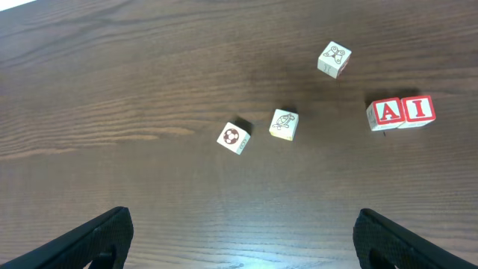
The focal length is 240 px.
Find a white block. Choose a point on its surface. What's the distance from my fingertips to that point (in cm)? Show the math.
Where the fingertips would meet: pixel (238, 220), depth ≈ 9.5 cm
White block: pixel (234, 137), depth ≈ 31.6 cm
Ahead = object depth − fingertip depth = 31.6 − 9.5 = 22.1 cm
Right of the fingertips ≈ -0.7 cm
Down from the fingertips ≈ -3.1 cm
Total distance = √(ahead² + right² + down²) = √(22.1² + (-0.7)² + (-3.1)²) = 22.3 cm
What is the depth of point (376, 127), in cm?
29.0
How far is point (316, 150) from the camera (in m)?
0.317
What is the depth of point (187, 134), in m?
0.367
